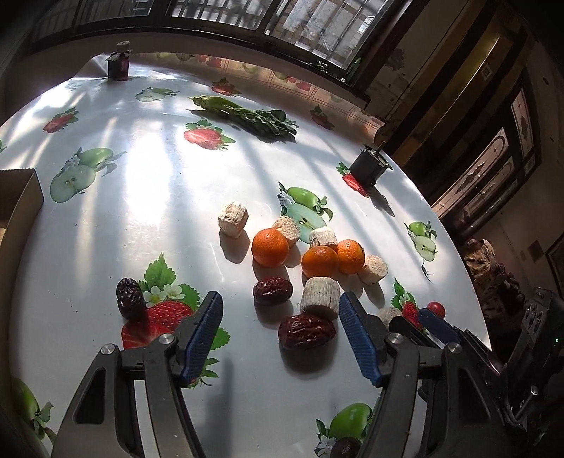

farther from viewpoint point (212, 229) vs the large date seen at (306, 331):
point (212, 229)
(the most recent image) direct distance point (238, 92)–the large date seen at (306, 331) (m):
0.512
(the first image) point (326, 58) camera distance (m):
0.943
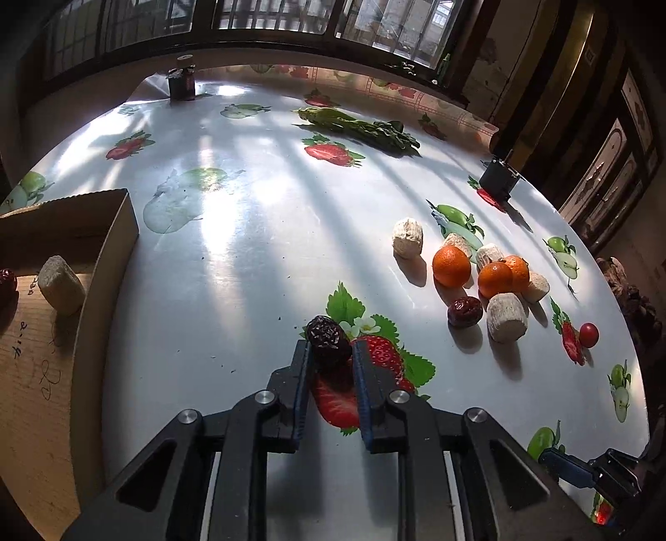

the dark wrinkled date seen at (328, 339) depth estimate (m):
0.121
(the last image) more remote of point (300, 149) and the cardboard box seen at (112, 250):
point (300, 149)
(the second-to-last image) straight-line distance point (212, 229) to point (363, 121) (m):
0.589
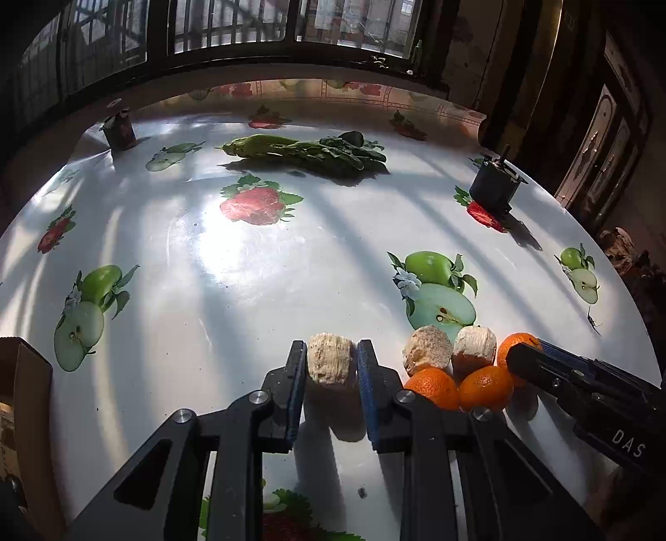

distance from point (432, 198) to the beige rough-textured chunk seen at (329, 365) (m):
0.233
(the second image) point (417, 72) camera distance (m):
0.913
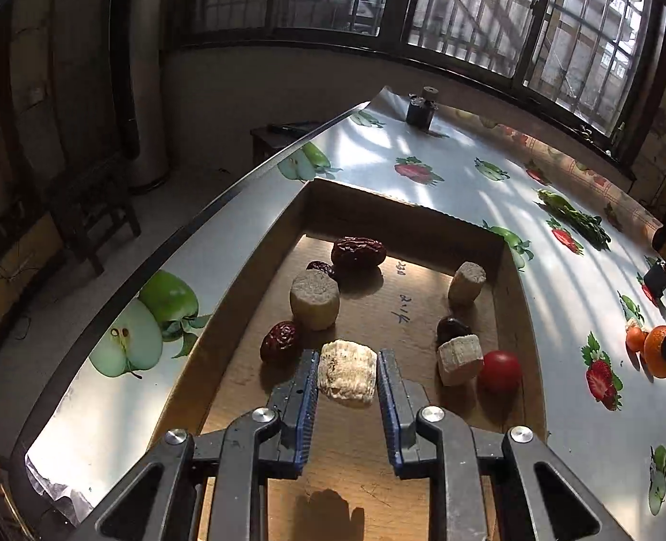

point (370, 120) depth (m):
0.526
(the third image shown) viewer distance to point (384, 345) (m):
0.143
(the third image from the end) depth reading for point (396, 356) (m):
0.139
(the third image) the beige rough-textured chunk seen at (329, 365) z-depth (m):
0.108
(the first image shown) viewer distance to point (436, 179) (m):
1.231
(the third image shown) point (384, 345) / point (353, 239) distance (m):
0.089
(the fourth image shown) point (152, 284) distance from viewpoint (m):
0.180
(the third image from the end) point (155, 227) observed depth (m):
0.152
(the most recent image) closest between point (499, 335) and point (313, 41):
point (499, 335)
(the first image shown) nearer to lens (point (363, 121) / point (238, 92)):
point (238, 92)
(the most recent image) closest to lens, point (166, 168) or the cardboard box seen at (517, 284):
cardboard box seen at (517, 284)
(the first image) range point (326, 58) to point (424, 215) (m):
1.164
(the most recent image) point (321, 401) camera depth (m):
0.163
